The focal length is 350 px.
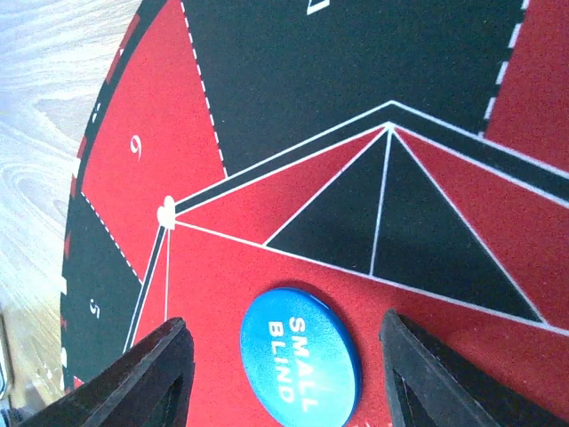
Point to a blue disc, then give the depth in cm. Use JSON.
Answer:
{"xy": [300, 349], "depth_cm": 11.2}

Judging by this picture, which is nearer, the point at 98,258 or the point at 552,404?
the point at 552,404

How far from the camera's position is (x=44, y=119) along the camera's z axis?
268 mm

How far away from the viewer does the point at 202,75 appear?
140 mm

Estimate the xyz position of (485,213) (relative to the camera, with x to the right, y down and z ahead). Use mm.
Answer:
(46, 0, 79)

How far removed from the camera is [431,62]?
85mm

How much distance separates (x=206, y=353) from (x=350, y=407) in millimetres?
72

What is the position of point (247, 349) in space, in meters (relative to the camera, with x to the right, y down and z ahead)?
(-0.014, 0.049, 0.127)

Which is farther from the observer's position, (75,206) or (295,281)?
(75,206)

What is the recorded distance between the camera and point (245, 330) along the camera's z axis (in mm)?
127

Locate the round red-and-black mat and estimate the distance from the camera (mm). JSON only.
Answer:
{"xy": [293, 98], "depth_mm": 112}

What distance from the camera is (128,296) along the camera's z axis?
192 millimetres

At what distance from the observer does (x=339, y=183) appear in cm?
10.3

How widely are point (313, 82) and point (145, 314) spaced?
145 mm

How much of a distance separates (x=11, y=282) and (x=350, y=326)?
0.407 m

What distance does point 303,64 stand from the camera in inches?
4.28

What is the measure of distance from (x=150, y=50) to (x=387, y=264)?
147mm

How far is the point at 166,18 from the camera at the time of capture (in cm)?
15.4

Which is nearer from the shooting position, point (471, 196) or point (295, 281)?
point (471, 196)
